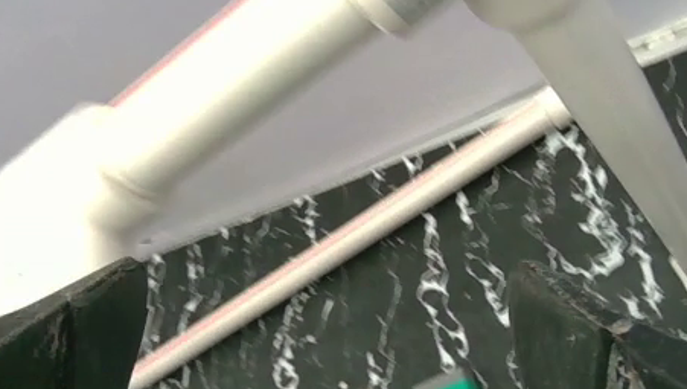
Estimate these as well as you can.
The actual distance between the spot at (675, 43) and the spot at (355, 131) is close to 28 centimeters.
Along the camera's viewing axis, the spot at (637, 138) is 22 centimeters out.
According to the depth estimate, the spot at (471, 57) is 54 centimeters from the camera.
